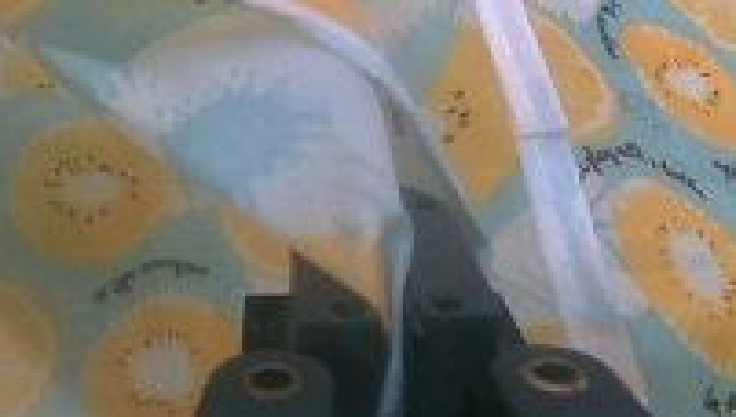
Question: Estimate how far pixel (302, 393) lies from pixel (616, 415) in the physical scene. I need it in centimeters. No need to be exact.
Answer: 3

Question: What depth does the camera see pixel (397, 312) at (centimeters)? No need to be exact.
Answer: 9

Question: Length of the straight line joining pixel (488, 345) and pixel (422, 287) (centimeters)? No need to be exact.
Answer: 1

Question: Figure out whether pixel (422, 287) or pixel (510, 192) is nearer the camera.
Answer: pixel (422, 287)

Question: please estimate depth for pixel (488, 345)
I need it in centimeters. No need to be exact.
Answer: 8

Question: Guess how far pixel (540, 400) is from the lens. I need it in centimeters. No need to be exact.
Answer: 7

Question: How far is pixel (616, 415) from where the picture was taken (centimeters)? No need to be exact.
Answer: 7

